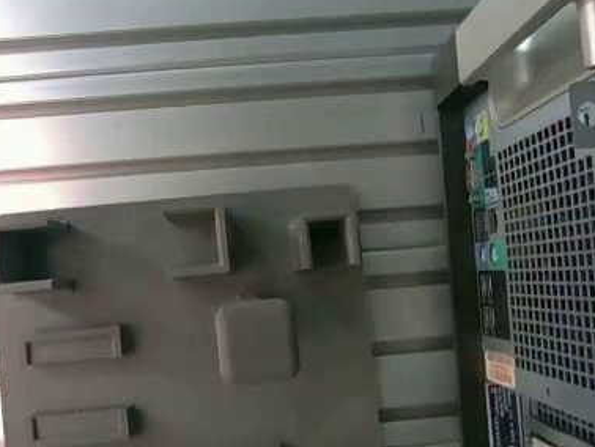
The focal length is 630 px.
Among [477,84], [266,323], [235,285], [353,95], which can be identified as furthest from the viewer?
[353,95]

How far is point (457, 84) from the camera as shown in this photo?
0.336 meters

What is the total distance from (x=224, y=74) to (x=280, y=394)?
0.193m

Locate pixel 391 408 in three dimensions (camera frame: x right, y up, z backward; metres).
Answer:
(0.056, -0.111, -0.372)

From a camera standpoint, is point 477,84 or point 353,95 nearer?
point 477,84

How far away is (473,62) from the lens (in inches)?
12.38

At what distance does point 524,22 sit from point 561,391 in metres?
0.156

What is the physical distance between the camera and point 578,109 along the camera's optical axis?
23.3 centimetres

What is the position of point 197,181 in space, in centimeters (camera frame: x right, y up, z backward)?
(-6.0, 2.5, -37.1)

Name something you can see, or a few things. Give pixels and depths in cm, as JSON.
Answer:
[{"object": "grey holder tray", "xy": [153, 372], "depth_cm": 35.3}]

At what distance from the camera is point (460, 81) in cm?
33.3

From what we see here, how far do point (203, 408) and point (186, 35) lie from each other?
223mm

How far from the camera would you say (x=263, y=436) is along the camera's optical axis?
1.166 ft

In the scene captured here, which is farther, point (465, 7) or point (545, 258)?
point (465, 7)

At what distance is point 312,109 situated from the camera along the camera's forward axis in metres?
0.381

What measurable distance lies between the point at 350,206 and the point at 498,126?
0.095m

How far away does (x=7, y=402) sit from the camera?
344 millimetres

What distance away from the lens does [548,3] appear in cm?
23.9
